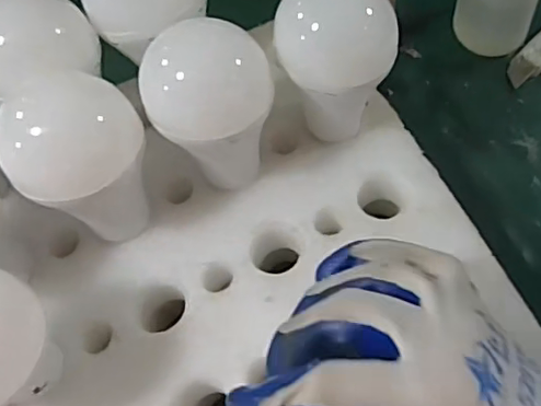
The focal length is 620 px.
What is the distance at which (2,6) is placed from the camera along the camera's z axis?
35.4 cm

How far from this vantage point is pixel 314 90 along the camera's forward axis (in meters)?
0.327

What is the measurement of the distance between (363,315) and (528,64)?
0.340m

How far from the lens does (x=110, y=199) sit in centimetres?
34.9

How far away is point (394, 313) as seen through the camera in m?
0.222

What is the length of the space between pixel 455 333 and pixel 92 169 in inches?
7.32

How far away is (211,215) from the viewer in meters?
0.379

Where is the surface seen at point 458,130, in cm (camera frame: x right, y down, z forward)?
(14.6, -5.6, 46.6)

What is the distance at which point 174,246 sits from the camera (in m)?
0.374

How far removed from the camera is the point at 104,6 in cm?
35.5

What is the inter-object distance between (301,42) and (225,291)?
142 mm

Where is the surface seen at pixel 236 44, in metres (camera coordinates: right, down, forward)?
(-0.016, -0.081, 0.322)

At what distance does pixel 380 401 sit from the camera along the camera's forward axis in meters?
0.205

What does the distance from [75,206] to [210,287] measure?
0.082 meters

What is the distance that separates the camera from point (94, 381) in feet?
1.133

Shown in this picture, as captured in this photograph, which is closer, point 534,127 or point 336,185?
point 336,185

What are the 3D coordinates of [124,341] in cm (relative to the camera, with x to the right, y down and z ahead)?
(-7.6, 7.5, 35.3)

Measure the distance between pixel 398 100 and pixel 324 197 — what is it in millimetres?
153
